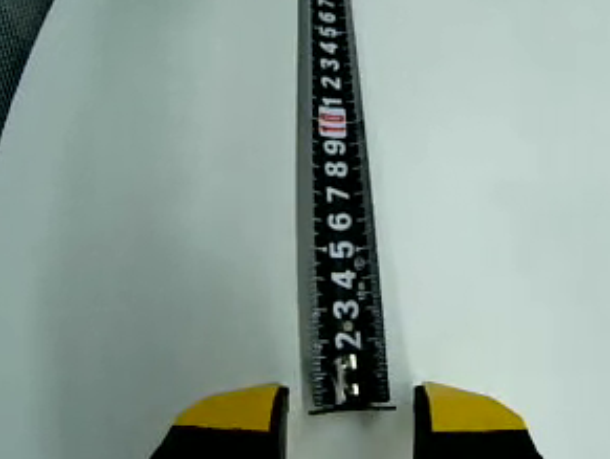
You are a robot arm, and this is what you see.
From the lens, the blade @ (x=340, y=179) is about 15.6 centimetres away.
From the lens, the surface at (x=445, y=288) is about 14.7 centimetres away.
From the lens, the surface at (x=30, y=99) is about 19.4 centimetres away.
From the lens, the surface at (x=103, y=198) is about 17.2 centimetres away.
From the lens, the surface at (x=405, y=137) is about 16.5 centimetres away.
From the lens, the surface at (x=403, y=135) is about 16.6 centimetres away.
